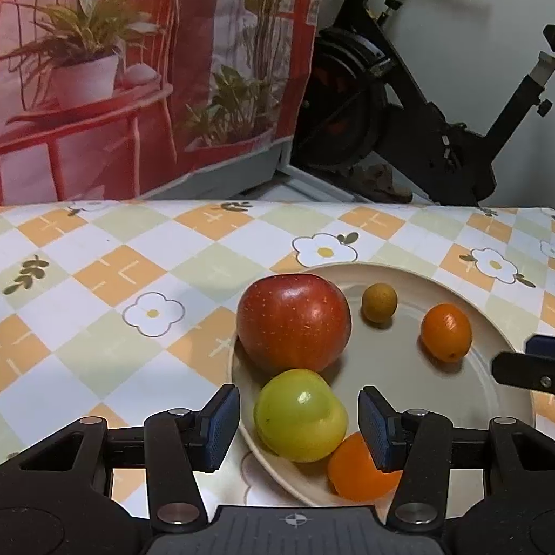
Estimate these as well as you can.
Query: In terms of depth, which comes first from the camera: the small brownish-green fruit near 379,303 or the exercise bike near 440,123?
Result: the small brownish-green fruit
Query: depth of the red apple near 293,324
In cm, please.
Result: approx. 20.8cm
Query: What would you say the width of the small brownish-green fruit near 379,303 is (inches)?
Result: approx. 1.0in
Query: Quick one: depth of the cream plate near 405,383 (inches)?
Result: approx. 10.2in
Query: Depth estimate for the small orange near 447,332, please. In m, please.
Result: approx. 0.261m
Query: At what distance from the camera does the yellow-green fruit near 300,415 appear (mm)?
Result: approx. 185mm
